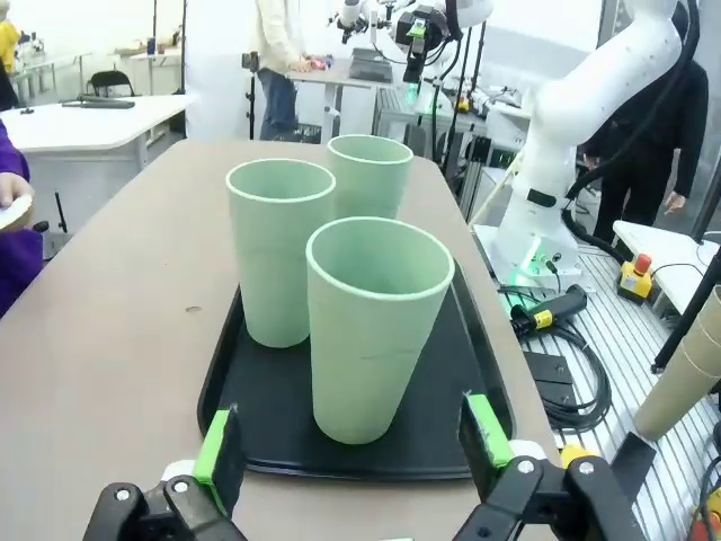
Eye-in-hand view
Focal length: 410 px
<question>From this vantage point, how far off is the surface at (632, 335), in mm?</question>
<answer>684</answer>
<question>distance from camera to the surface at (70, 27), in mm?</question>
<answer>3354</answer>
<question>Range to the surface at (507, 102), in mm?</question>
<answer>2206</answer>
<question>Which one is more in the foreground, the surface at (296, 300) or the surface at (656, 335)?</question>
<answer>surface at (296, 300)</answer>
<question>Distance between the surface at (296, 300) and the surface at (70, 27) please
I need it in mm.</question>
<answer>5478</answer>
<question>Which is closest to the camera between the surface at (134, 185) and the surface at (100, 87)?</question>
<answer>surface at (134, 185)</answer>
<question>How much distance lies between the surface at (100, 87) and the surface at (507, 102), point to point, in mm?</question>
<answer>3437</answer>
